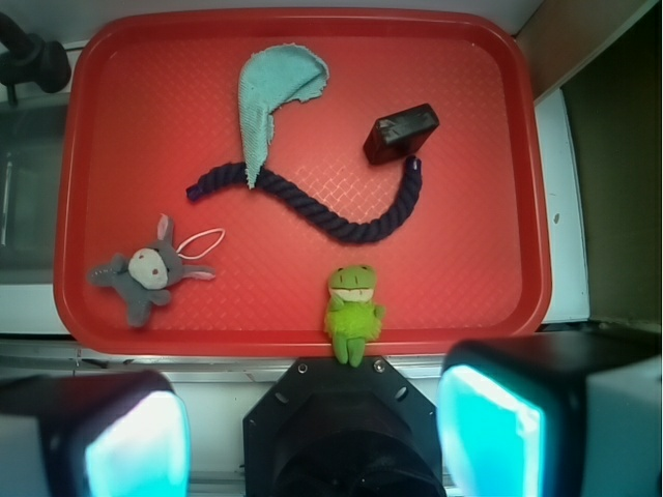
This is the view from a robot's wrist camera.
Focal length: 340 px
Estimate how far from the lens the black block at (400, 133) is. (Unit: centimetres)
about 27.2 cm
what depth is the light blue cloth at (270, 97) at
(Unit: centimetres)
about 30.0 cm
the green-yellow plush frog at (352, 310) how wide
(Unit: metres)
about 0.045 m
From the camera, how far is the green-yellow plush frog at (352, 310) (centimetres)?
about 26.1 cm
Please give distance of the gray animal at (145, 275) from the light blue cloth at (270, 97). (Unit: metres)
about 0.185 m
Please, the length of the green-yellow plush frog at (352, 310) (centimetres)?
about 7.7 cm
